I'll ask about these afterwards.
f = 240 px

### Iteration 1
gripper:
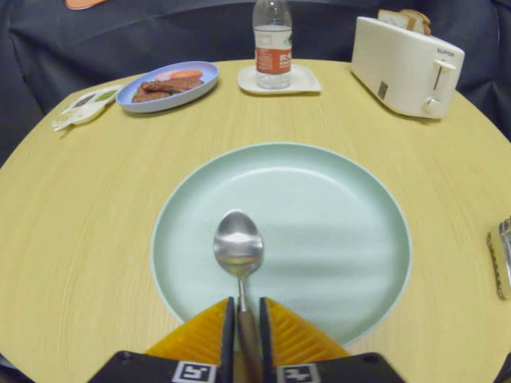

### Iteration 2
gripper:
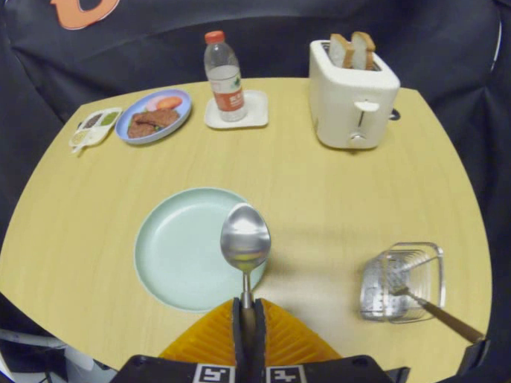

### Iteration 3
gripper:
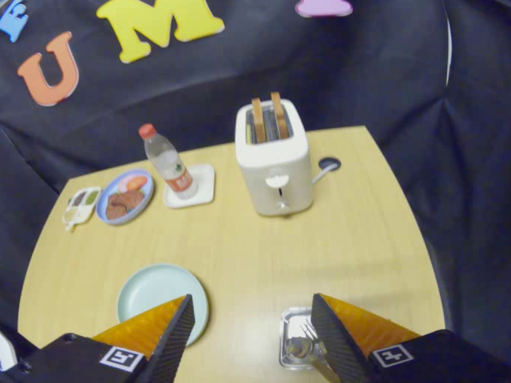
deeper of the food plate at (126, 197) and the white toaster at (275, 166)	food plate
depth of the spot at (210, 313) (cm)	37.3
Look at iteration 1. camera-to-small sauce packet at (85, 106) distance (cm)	39.6
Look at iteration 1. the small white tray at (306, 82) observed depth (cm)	40.1
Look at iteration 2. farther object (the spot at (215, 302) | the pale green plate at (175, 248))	pale green plate at (175, 248)
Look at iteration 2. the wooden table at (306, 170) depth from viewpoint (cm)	41.9
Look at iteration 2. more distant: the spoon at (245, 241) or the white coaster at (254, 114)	white coaster
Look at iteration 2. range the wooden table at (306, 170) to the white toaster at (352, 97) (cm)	16.9
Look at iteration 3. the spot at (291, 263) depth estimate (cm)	42.2
